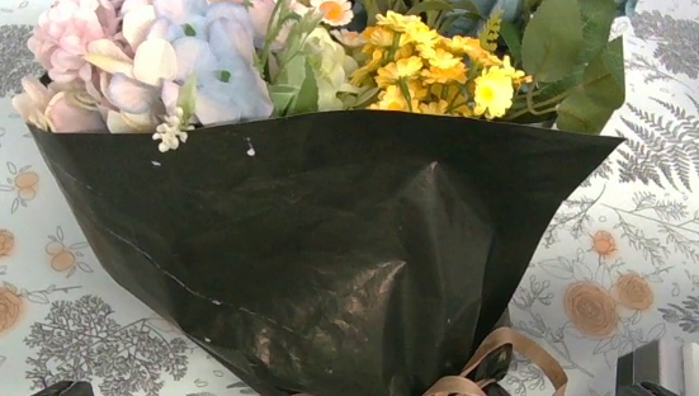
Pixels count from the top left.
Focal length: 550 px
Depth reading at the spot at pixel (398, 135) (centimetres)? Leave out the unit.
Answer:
19.9
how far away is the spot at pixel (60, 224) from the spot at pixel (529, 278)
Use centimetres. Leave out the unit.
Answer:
30.0
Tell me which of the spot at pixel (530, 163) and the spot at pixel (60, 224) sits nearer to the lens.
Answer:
spot at pixel (530, 163)
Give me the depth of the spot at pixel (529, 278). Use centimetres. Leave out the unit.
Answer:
37.0
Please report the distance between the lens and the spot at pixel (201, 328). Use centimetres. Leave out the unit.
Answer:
22.9
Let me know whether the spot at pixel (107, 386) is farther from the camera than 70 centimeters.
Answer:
nope
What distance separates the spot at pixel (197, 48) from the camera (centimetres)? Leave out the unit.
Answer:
19.4
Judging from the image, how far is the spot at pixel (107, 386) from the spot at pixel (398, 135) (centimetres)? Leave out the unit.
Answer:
20.7
